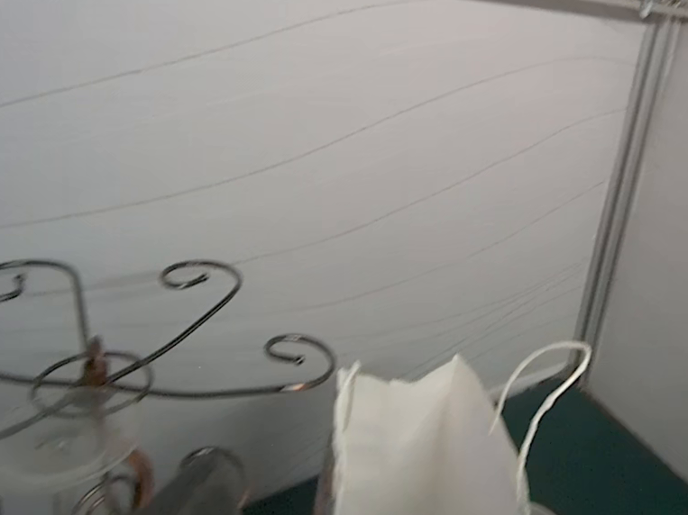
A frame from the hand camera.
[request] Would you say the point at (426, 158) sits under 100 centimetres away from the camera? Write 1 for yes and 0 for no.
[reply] 1
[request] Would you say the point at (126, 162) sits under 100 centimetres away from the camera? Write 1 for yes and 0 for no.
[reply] 1
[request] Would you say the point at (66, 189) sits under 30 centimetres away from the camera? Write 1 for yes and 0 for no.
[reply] 0
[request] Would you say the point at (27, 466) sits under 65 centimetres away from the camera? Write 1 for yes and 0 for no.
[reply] 1
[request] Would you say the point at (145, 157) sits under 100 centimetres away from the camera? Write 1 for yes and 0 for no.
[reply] 1
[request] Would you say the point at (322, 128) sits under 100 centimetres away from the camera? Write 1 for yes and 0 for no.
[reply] 1
